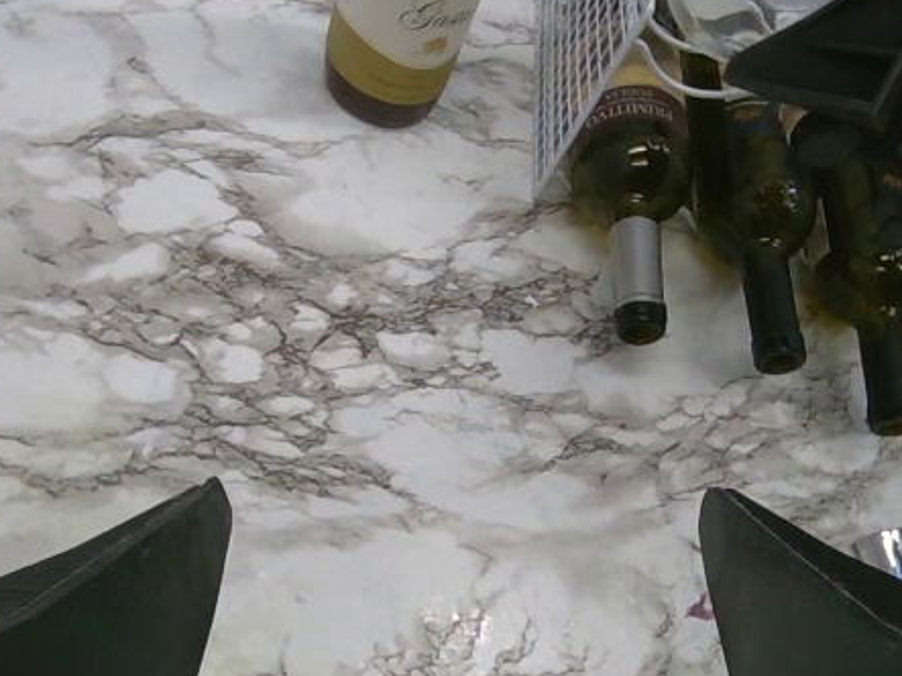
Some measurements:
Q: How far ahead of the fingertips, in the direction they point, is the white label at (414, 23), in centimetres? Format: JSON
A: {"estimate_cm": 34.1}
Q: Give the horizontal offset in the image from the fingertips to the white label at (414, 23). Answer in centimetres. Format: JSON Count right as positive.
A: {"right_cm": -3.8}
